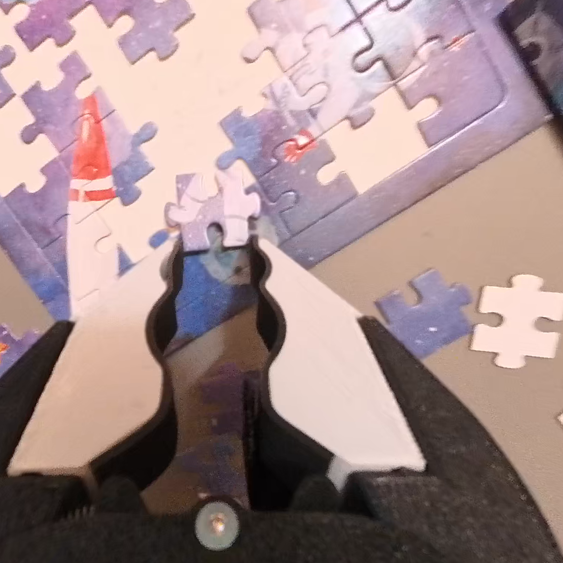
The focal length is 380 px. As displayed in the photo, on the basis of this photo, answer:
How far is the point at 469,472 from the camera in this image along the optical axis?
0.221 ft

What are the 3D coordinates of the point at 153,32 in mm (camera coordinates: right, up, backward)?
(-50, 95, -140)

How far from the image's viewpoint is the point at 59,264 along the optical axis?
0.15 m

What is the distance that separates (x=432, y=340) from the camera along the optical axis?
0.17 metres

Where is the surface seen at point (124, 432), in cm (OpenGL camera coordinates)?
(-2.8, -2.7, -6.4)

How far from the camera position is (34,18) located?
0.443ft

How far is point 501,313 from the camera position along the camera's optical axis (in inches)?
6.76

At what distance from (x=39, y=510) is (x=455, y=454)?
66 millimetres

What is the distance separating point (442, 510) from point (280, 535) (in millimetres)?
26

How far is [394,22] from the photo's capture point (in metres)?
0.15

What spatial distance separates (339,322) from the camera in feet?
0.32

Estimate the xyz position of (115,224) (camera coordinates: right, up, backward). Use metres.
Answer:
(-0.072, 0.024, -0.154)

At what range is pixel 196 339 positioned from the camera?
0.542ft

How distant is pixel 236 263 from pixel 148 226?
4.0cm

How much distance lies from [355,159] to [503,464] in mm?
117

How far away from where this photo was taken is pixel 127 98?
0.14 metres
